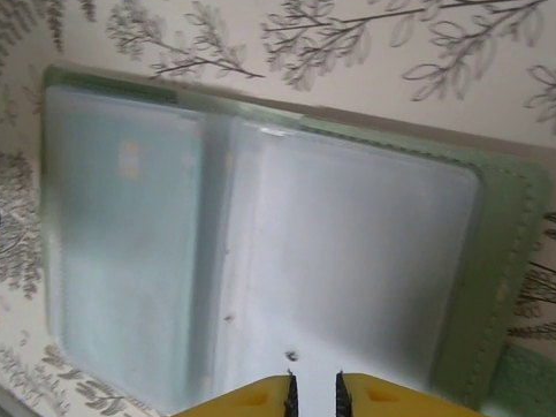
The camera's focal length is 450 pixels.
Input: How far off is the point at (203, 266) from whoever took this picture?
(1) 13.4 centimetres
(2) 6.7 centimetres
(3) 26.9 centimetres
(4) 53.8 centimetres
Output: 1
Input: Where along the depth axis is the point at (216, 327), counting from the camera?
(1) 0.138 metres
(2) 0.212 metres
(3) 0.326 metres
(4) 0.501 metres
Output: 1
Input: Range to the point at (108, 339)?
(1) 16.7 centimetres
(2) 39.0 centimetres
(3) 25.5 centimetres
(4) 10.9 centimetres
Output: 1
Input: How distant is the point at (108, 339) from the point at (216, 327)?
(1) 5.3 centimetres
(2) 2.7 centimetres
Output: 1
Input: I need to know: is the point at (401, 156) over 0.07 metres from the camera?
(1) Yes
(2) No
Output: 1
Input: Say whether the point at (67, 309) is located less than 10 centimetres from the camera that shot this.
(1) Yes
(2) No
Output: 2
